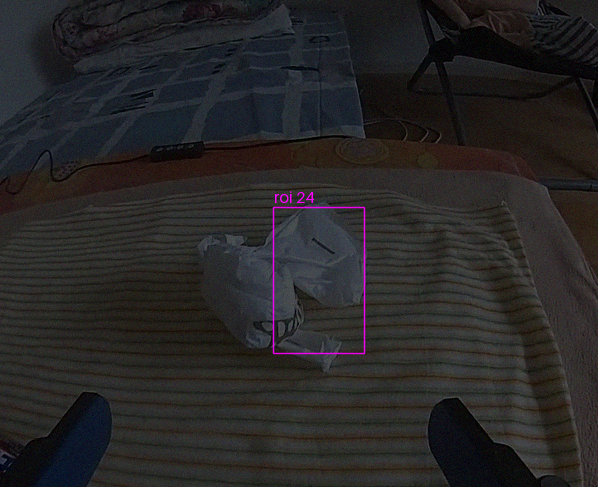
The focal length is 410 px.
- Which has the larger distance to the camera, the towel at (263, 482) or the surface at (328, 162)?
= surface at (328, 162)
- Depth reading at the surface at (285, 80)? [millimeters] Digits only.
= 709
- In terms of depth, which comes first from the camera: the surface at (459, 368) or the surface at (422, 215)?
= surface at (459, 368)
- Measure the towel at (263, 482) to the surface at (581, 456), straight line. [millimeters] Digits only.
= 184
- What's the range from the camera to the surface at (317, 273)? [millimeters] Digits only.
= 244
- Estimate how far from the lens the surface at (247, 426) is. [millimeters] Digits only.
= 203
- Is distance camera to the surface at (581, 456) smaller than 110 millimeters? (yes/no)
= no
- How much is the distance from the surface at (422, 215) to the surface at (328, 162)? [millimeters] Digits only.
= 157
